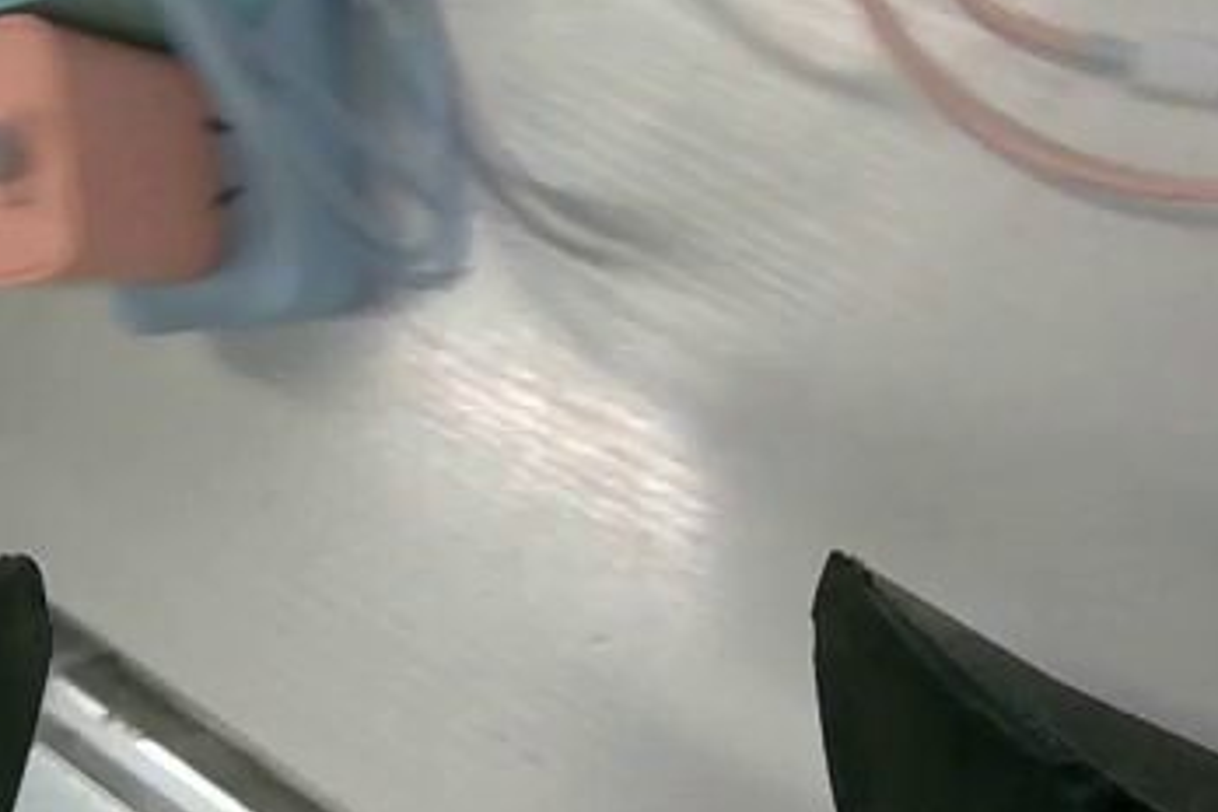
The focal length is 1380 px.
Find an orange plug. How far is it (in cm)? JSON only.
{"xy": [113, 190], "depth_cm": 22.6}
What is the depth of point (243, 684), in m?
0.292
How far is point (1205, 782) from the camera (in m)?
0.087
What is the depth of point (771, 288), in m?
0.240
